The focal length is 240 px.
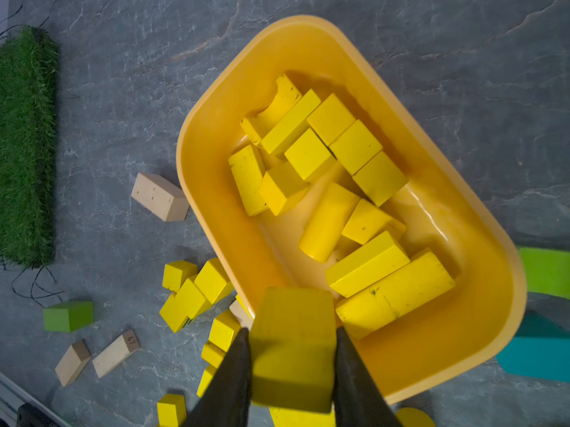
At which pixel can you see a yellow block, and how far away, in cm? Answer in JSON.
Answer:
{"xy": [293, 366], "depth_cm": 8.0}

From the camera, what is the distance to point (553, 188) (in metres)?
0.17

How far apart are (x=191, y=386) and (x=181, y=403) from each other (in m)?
0.02

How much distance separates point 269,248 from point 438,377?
0.511 ft

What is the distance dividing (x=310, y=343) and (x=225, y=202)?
16.7 centimetres

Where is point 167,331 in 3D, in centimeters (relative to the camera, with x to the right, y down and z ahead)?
(-14.6, 13.6, 30.3)

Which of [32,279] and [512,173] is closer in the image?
[512,173]

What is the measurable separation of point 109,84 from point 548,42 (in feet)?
1.52

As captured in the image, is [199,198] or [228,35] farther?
[228,35]

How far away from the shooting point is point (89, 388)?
36.0 centimetres

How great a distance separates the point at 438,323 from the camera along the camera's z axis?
176 mm

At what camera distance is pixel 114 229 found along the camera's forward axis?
0.33m

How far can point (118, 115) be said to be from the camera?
325mm

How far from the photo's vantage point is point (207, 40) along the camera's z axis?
271 millimetres

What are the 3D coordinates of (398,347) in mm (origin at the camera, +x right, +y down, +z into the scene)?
(87, 95, 184)

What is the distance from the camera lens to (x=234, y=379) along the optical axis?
0.07m

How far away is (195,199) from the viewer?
20.0cm

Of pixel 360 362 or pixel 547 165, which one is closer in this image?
pixel 360 362
